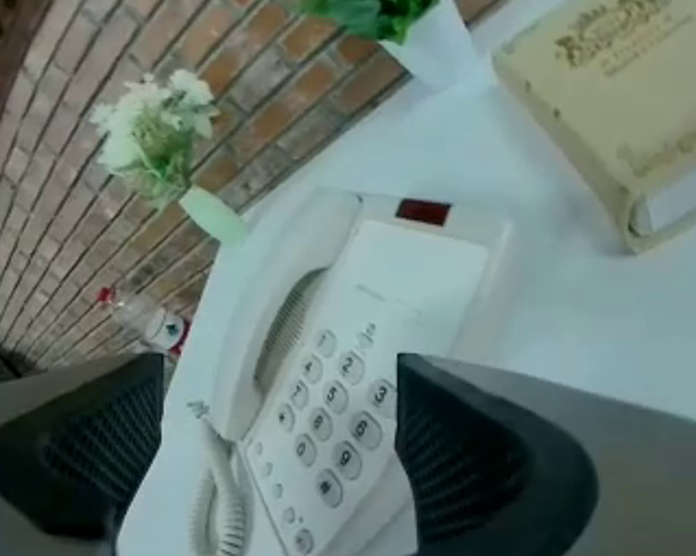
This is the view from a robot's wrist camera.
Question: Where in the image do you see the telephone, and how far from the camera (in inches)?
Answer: 339,373, 8 inches

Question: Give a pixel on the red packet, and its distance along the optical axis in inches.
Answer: Red packet not visible.

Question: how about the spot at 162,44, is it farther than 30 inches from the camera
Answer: Nope.

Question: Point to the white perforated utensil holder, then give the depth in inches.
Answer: No white perforated utensil holder visible.

